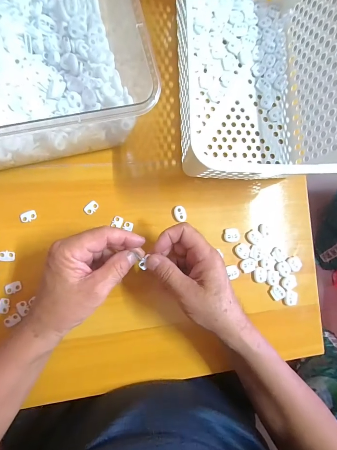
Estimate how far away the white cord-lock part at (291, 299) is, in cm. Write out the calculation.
Endpoints: (291, 290), (291, 306)
Actual size ≈ 2.4 cm
Size in pixels = 306 - 290 = 16 px
Focal length ≈ 260 px
Depth = focal length · actual size / size in pixels = 260 · 2.4 / 16 = 39.0 cm
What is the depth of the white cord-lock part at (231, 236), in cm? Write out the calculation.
Endpoints: (223, 235), (240, 235)
Actual size ≈ 2.5 cm
Size in pixels = 240 - 223 = 17 px
Depth = focal length · actual size / size in pixels = 260 · 2.5 / 17 = 38.2 cm
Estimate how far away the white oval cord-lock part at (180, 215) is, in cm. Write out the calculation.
Endpoints: (179, 205), (179, 222)
Actual size ≈ 2.4 cm
Size in pixels = 222 - 205 = 17 px
Depth = focal length · actual size / size in pixels = 260 · 2.4 / 17 = 36.7 cm
